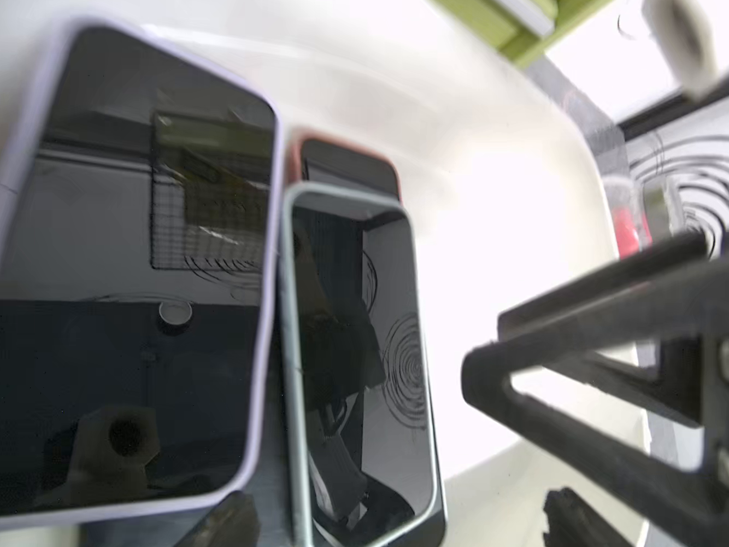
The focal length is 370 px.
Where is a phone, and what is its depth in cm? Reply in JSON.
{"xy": [94, 412], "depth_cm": 10.0}
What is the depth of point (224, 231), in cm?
13.7
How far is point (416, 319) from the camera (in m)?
0.195
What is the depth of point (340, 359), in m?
0.162
